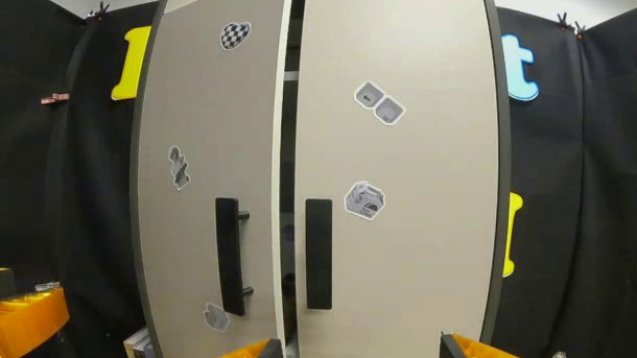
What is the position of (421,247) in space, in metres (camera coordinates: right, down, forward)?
(0.120, 0.092, 0.373)

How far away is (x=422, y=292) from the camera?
37.1 centimetres

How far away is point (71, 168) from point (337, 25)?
92.0 centimetres

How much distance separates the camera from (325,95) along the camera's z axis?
15.22 inches

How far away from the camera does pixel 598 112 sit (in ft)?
2.883

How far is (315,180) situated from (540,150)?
96.5 centimetres

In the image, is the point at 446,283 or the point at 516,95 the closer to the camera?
the point at 446,283

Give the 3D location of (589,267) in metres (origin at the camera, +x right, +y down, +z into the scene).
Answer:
(0.935, 0.343, 0.845)

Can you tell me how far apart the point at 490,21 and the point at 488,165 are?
0.782 ft

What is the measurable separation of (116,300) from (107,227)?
0.853 feet

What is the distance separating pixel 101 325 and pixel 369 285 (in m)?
0.960

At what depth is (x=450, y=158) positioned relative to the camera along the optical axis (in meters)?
0.373

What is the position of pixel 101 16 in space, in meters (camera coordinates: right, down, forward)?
(-0.778, -0.652, 0.863)

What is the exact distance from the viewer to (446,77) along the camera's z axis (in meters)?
0.376

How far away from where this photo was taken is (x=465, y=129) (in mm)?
373

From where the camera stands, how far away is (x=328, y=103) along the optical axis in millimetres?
386

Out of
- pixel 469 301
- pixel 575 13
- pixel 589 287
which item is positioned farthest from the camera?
pixel 575 13

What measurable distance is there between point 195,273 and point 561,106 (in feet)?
4.134

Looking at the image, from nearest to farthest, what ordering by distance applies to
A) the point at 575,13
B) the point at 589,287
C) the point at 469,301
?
the point at 469,301
the point at 589,287
the point at 575,13

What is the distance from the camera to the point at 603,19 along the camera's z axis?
3.115 ft

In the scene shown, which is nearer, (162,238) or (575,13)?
(162,238)

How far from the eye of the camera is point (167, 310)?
1.330ft

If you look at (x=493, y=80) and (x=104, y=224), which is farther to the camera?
(x=104, y=224)
